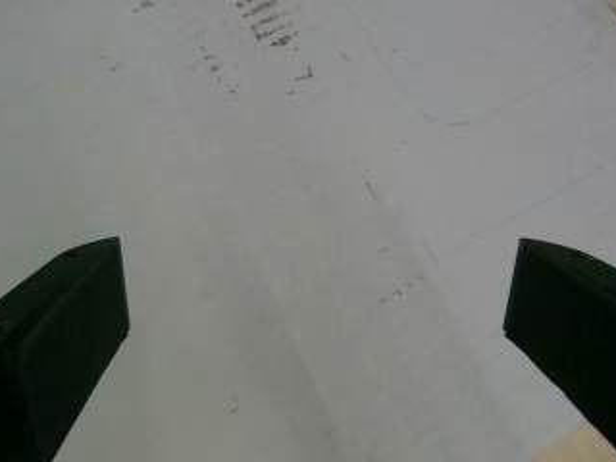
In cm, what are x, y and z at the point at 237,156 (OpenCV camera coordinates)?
(-4.7, -4.9, 27.3)

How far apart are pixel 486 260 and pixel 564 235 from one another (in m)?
0.06

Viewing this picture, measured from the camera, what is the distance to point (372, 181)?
28.2 centimetres

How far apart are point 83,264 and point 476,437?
243mm

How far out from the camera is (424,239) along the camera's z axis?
0.902 ft

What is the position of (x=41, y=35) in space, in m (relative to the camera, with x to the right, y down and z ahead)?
(-0.188, -0.138, 0.278)

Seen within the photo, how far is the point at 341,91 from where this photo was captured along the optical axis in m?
0.30

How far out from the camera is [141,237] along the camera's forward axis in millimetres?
249

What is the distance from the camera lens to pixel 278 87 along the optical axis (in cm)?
29.2

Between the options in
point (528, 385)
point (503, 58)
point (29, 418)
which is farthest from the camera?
point (503, 58)

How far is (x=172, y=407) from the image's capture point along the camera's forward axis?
0.23 metres

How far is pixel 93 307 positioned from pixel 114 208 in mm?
194

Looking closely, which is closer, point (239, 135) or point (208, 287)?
point (208, 287)

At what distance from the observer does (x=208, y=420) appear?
22.6 cm

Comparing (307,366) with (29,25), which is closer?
(307,366)

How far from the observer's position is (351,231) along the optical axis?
269mm

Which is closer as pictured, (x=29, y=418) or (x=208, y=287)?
(x=29, y=418)

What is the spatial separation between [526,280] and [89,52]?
1.000ft

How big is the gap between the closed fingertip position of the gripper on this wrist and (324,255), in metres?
0.15

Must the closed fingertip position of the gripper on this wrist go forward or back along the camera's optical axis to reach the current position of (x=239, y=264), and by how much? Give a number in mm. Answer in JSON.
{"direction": "forward", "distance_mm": 140}

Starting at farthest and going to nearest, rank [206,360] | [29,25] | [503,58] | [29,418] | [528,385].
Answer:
[503,58] → [29,25] → [528,385] → [206,360] → [29,418]

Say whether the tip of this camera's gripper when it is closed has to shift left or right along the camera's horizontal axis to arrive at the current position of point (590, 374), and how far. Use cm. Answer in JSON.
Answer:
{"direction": "right", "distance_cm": 4.9}

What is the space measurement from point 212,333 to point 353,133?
0.16m

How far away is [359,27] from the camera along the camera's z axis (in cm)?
31.7

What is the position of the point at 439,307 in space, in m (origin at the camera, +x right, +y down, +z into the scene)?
(0.080, 0.047, 0.263)

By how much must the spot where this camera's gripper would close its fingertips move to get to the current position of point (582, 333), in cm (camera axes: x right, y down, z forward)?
(4.9, 1.2, -3.5)

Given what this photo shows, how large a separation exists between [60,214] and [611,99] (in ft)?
1.31
